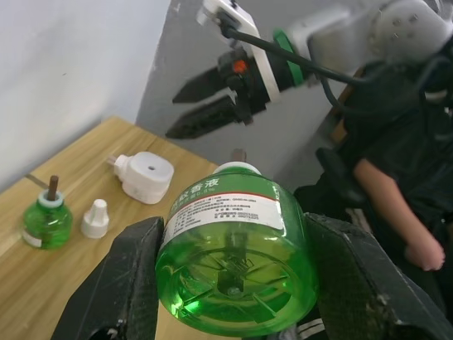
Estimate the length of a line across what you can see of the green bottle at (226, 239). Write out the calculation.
True span ~ 4.8 cm
Edges: (210, 175), (250, 335)
Apparent span = sqrt((250 - 210)**2 + (335 - 175)**2) = 165 px
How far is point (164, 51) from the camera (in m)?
0.678
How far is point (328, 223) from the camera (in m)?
0.083
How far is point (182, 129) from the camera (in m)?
0.327
